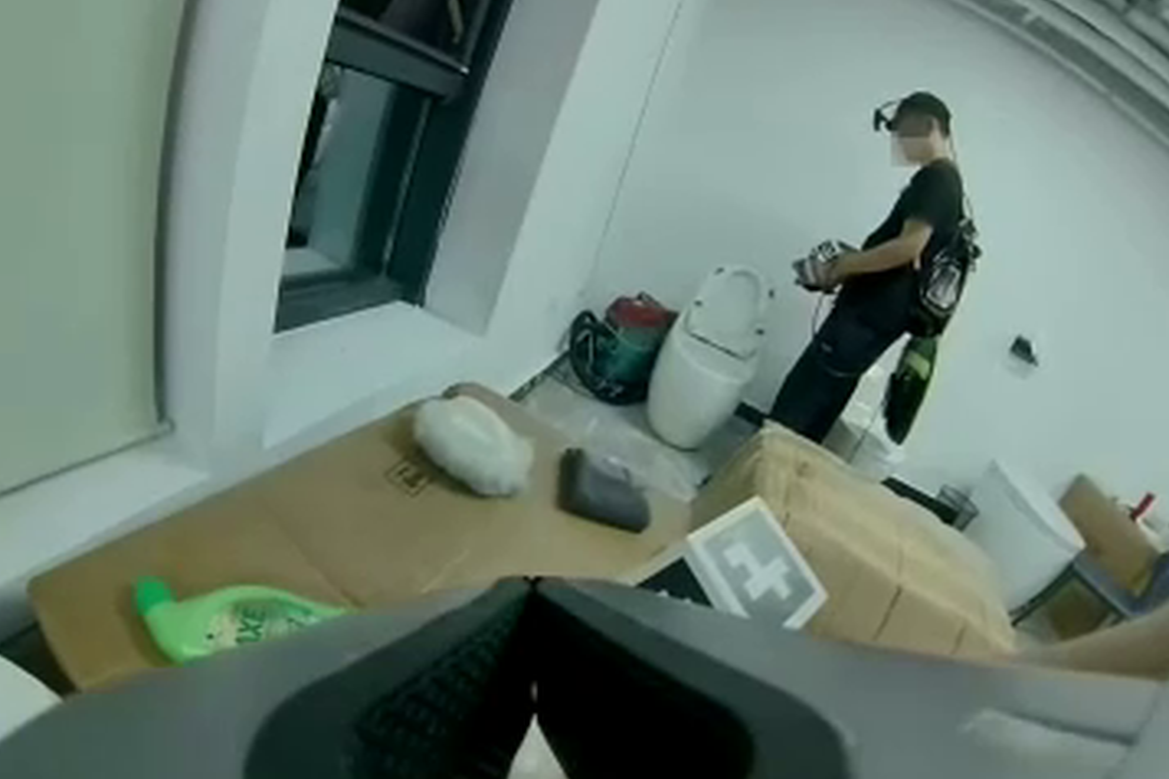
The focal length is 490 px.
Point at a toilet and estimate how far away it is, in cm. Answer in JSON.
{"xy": [715, 345], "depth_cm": 228.4}
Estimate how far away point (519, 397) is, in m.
2.13
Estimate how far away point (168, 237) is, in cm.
54.4
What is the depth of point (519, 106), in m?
1.21
